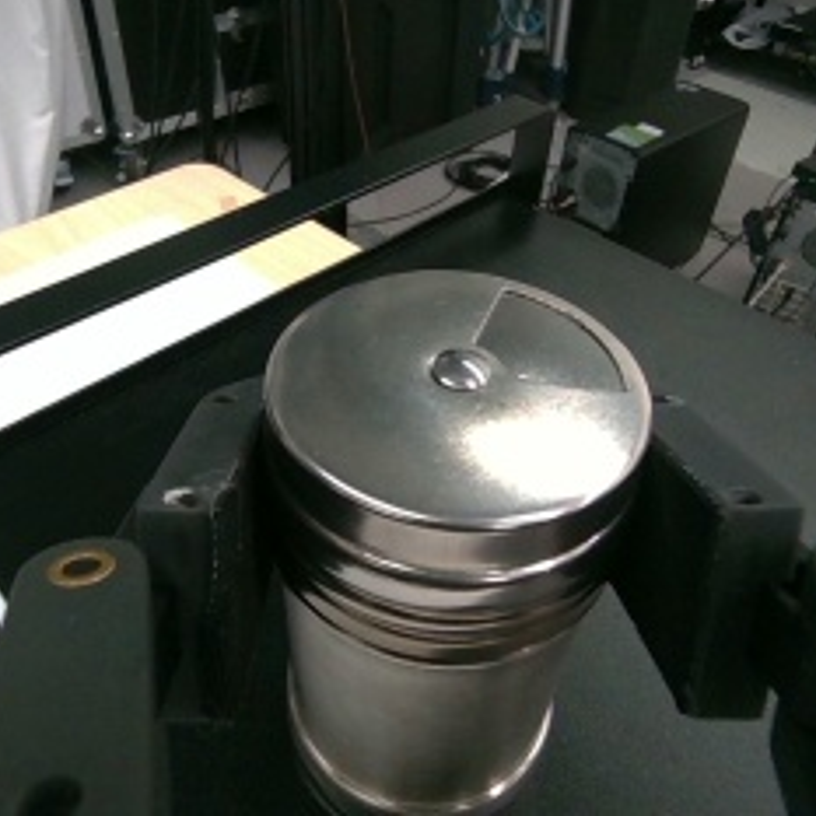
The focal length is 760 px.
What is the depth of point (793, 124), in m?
2.254
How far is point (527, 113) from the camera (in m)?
0.243
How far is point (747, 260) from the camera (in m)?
1.723
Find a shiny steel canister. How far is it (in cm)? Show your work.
Location: (460, 415)
Edges: (281, 542), (607, 542)
Apparent size = 607 − 281 = 326 px
Physical size ≈ 3.1 cm
Depth = focal length × physical size / apparent size = 760 × 3.1 / 326 = 7.2 cm
